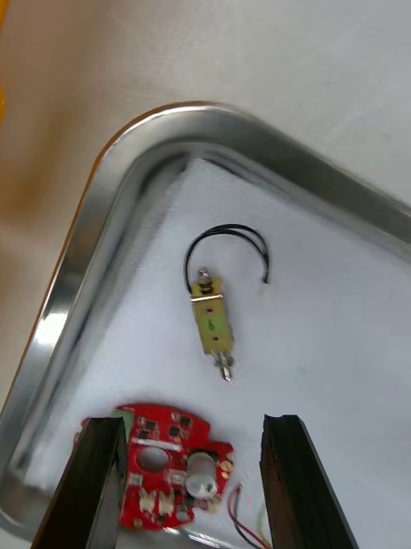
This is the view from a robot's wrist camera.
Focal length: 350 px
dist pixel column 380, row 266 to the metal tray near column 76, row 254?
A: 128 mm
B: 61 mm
A: 128 mm
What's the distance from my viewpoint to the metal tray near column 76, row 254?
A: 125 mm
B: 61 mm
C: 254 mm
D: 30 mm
A: 125 mm
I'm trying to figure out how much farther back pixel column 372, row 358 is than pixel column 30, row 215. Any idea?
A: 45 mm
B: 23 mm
B: 23 mm
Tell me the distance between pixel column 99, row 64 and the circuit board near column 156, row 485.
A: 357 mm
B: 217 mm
B: 217 mm
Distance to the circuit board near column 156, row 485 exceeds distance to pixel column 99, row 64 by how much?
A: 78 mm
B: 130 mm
A: 78 mm
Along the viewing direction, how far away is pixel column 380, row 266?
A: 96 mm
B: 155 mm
B: 155 mm
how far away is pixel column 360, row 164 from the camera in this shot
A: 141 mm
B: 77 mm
A: 141 mm
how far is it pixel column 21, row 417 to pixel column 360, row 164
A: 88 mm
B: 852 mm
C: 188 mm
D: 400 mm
C: 188 mm
